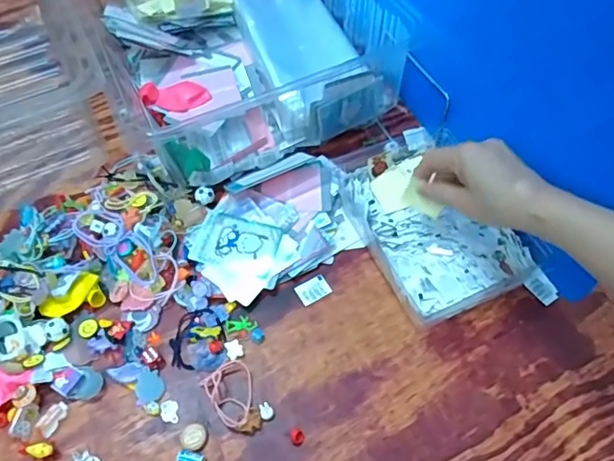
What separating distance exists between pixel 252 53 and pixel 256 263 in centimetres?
29.1

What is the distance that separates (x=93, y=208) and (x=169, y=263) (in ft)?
0.37

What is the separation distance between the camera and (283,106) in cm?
63.4

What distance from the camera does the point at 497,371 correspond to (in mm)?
495

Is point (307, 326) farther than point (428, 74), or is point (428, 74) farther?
point (428, 74)

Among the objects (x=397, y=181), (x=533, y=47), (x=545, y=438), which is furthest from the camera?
(x=397, y=181)

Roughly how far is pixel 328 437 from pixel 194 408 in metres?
0.12

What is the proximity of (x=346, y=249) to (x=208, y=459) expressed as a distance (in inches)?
9.92

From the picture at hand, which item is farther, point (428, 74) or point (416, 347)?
point (428, 74)

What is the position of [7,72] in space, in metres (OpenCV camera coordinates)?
(-0.443, -0.234, 0.776)

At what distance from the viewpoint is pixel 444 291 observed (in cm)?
52.9

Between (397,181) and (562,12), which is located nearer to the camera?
(562,12)

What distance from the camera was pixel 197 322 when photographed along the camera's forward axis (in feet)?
1.73

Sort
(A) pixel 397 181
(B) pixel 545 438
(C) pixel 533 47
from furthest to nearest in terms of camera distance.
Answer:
(A) pixel 397 181
(C) pixel 533 47
(B) pixel 545 438

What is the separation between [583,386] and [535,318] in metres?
0.07

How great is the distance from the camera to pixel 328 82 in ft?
1.92

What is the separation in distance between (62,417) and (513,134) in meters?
0.52

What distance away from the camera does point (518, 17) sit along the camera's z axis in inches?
20.71

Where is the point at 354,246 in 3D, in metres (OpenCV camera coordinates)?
(0.052, 0.018, 0.579)

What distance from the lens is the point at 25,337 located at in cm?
50.9

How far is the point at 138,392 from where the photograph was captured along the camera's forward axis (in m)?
0.49

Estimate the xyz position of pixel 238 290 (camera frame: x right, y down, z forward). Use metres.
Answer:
(-0.071, 0.062, 0.539)

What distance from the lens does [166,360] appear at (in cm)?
51.0
